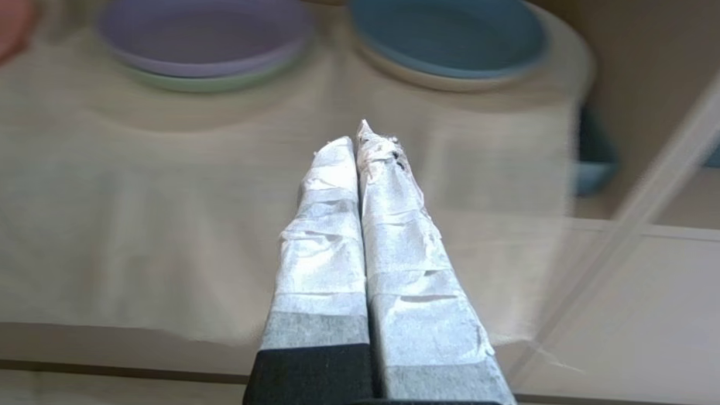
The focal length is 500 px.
Question: Say which is nearer to the lens: pixel (226, 317) or pixel (473, 140).
Answer: pixel (473, 140)

Question: In terms of distance from the camera, does pixel (17, 344) exceed pixel (60, 33)? (Y/N)
Answer: Y

Question: Which is farther from the spot the photo was taken from, pixel (567, 341) or pixel (579, 163)?
Answer: pixel (567, 341)

